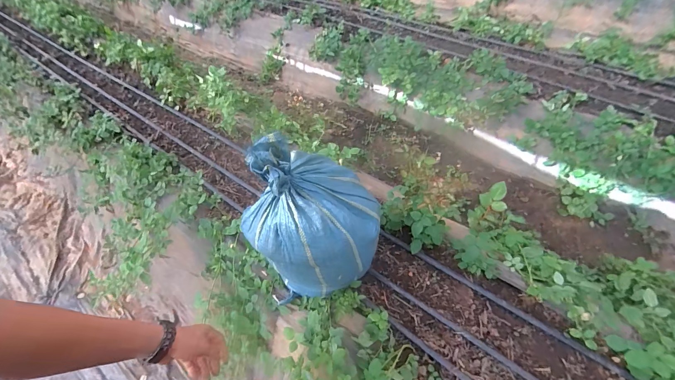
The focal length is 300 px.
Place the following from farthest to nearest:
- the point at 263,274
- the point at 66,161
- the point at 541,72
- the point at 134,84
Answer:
the point at 541,72
the point at 134,84
the point at 66,161
the point at 263,274

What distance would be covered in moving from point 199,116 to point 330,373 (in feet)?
4.232

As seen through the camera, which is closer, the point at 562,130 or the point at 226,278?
the point at 226,278

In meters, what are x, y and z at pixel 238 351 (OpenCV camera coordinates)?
(-0.322, 0.527, 0.982)

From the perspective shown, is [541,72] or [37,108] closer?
[37,108]

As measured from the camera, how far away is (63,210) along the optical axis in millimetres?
1585

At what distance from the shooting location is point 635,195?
1.437 metres

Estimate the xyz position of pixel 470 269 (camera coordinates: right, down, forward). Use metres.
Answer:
(0.448, 0.267, 1.013)

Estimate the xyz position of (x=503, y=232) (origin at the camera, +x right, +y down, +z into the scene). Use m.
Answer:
(0.650, 0.168, 1.182)

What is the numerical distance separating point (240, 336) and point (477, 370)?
0.734 m

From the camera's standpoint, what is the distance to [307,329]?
0.924m

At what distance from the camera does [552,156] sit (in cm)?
160.8

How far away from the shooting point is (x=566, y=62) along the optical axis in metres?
1.895

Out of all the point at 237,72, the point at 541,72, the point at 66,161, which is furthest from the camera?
the point at 237,72

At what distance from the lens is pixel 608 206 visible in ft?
4.837

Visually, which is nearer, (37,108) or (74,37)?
(37,108)

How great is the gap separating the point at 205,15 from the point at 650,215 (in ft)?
9.325

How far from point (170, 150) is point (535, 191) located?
6.052ft

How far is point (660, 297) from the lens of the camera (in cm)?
97.3

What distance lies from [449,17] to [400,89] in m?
1.044

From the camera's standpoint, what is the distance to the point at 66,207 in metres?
1.586

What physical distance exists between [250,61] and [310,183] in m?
1.883

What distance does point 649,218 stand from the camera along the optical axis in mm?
1410
